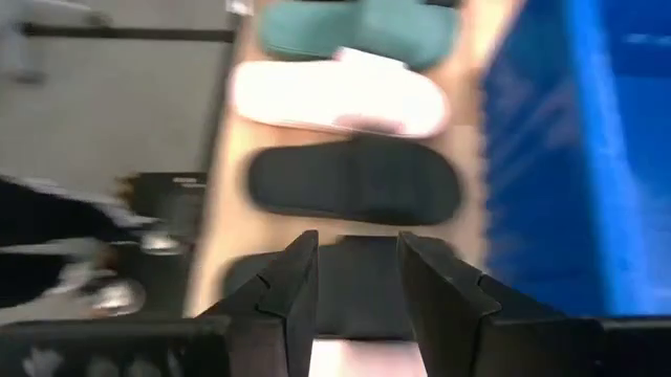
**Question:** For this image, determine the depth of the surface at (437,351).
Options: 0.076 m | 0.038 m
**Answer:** 0.076 m

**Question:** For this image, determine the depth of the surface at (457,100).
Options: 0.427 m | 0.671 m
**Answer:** 0.427 m

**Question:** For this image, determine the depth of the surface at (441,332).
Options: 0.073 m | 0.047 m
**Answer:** 0.073 m

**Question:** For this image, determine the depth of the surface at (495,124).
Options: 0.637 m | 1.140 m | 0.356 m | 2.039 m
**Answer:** 0.356 m

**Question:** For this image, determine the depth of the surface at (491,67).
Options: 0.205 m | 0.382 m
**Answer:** 0.382 m

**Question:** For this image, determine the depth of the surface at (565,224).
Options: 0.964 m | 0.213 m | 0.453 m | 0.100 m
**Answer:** 0.213 m

